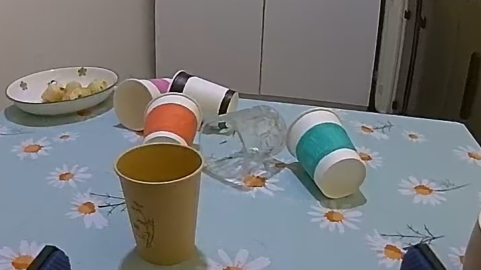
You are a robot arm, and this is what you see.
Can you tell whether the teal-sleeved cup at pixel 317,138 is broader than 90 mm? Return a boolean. False
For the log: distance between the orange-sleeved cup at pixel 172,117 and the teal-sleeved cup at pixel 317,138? 169 mm
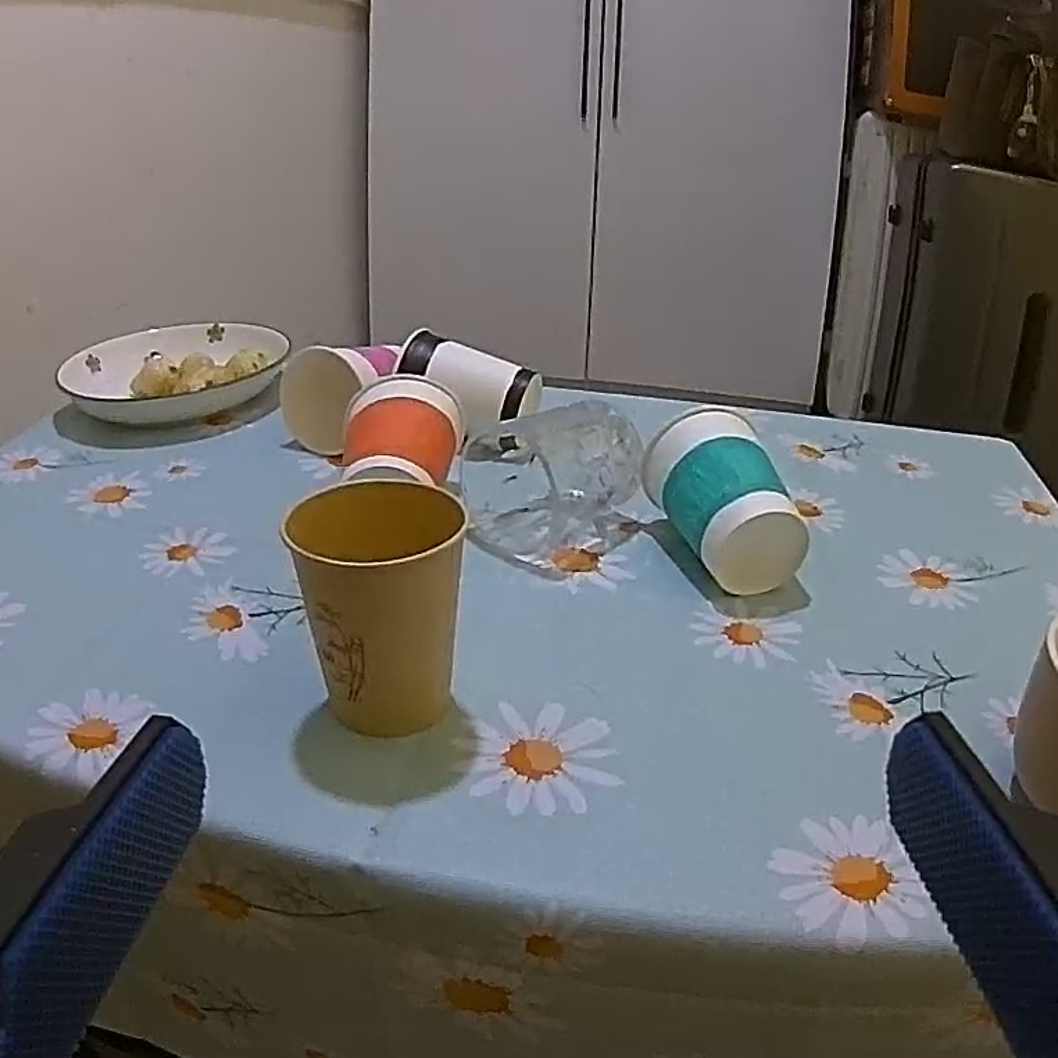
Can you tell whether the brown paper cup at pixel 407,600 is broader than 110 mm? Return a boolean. False
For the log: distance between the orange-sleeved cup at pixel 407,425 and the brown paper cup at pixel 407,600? 192 mm
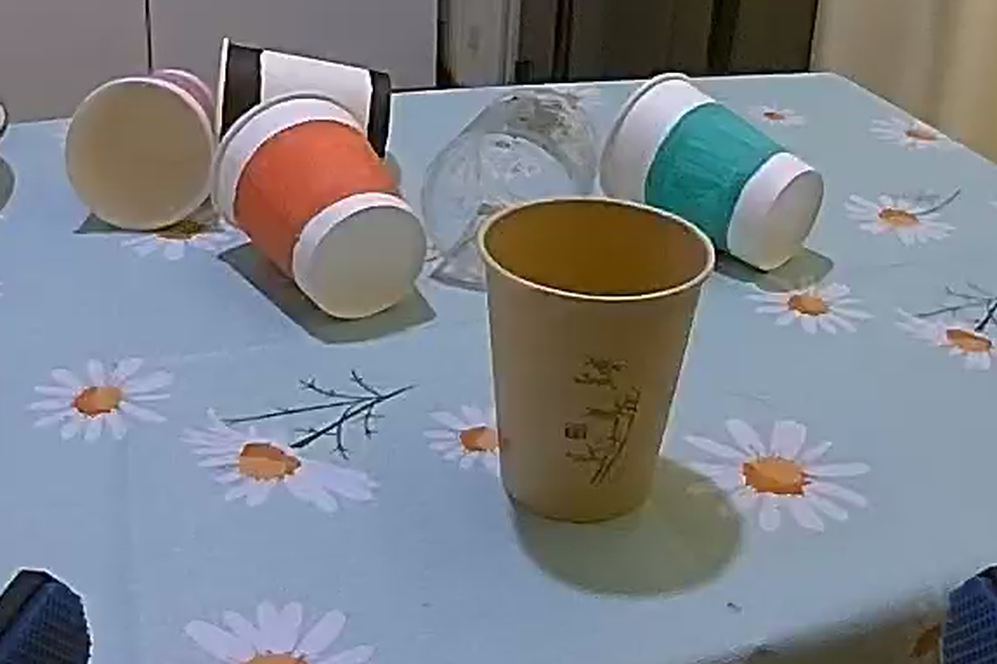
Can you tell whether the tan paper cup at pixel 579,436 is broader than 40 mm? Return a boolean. True
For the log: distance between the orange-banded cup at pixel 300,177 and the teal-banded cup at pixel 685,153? 181 mm
